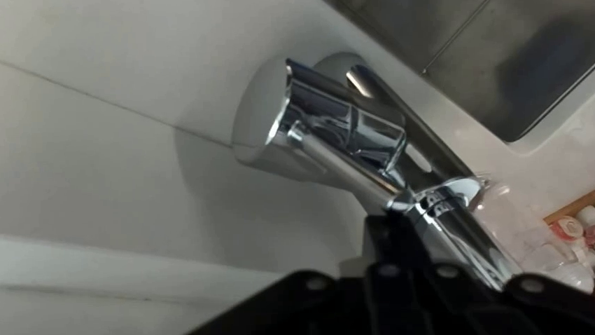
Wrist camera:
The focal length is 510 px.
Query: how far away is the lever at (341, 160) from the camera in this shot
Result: The depth is 22.0 centimeters.
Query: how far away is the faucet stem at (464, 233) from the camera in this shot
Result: The depth is 23.1 centimeters.
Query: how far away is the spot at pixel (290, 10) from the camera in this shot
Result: The depth is 26.5 centimeters.
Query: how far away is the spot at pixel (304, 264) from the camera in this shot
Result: The depth is 25.7 centimeters.
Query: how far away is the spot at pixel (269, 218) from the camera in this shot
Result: The depth is 27.0 centimeters.
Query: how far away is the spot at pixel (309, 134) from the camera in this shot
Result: The depth is 20.6 centimeters.
